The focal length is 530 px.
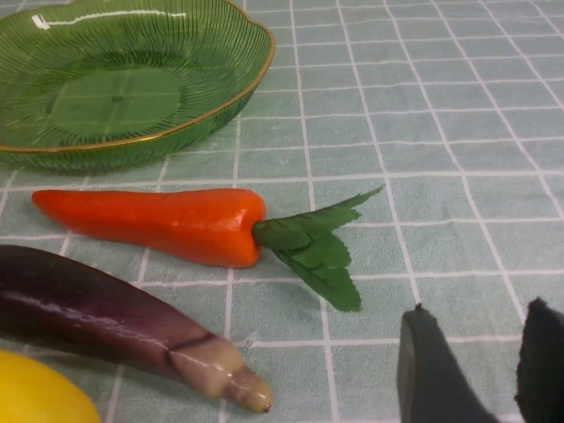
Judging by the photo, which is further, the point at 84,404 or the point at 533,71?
the point at 533,71

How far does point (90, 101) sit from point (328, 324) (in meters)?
0.28

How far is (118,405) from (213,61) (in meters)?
0.31

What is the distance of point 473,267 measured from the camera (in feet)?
0.94

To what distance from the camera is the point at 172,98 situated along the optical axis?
0.42 meters

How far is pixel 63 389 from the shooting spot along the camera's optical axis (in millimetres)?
187

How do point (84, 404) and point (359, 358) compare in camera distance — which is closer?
point (84, 404)

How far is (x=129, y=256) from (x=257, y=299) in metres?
0.08

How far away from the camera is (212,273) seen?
0.29 meters

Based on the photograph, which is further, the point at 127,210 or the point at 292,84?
the point at 292,84

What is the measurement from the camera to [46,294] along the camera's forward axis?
0.23 metres

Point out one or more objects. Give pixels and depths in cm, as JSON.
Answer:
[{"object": "carrot", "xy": [160, 224], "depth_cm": 28.5}]

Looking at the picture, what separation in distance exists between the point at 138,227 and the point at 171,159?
8.6cm

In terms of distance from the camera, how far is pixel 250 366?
9.60 inches

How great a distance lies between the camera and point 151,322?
229 millimetres

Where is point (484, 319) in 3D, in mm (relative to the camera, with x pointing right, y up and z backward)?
(98, -53, -261)

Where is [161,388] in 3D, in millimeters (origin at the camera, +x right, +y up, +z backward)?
(-54, -79, -237)

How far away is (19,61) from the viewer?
0.43 meters
